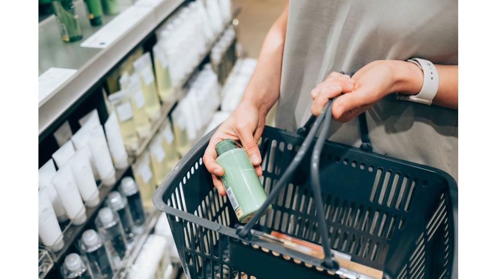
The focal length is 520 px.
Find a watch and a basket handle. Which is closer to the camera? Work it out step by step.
Watch: at (427, 83), depth ≈ 76.6 cm
Basket handle: at (316, 187), depth ≈ 63.8 cm
Depths: 63.8 < 76.6
Answer: basket handle
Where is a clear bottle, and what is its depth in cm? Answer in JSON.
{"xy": [148, 85], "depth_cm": 135.5}
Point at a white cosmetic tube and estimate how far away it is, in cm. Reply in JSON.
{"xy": [48, 223], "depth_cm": 96.5}
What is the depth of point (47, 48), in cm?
107.6
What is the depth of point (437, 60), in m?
0.799
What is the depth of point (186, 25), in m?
1.567
